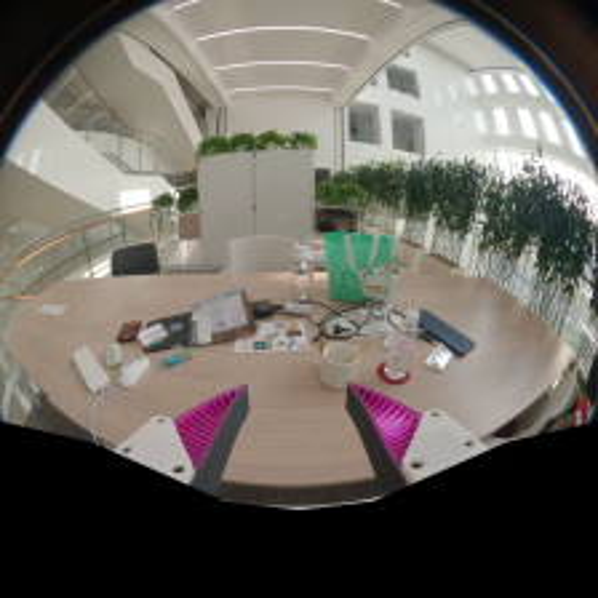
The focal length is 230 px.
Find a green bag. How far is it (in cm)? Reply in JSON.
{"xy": [359, 262], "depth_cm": 82.3}
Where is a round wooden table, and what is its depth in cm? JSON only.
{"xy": [281, 401], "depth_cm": 46.5}
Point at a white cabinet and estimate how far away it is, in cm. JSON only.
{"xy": [254, 193], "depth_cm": 277.7}
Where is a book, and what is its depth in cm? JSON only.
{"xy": [220, 319], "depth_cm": 71.9}
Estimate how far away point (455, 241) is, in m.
2.551
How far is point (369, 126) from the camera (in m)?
5.630
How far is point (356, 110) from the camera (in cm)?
543.2
